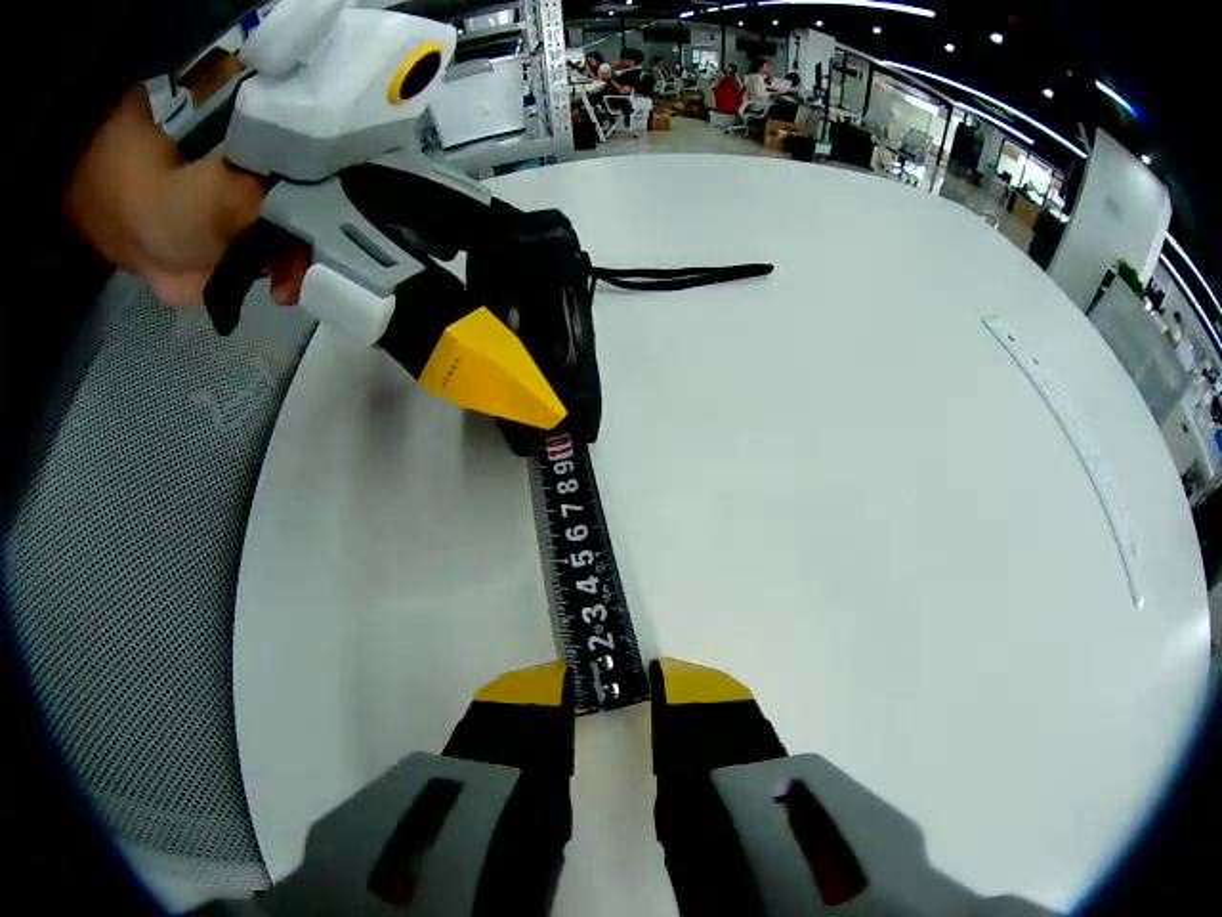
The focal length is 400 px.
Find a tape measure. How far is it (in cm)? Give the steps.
Location: (587, 600)
Opposite edges: (547, 581), (615, 563)
Size in pixels = √((615 − 547)² + (581 − 563)²) = 70 px
Physical size ≈ 2.3 cm
Depth = focal length × physical size / size in pixels = 400 × 2.3 / 70 = 13.1 cm
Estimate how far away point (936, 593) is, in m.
0.127
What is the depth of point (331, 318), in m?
0.092
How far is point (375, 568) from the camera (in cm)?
14.6
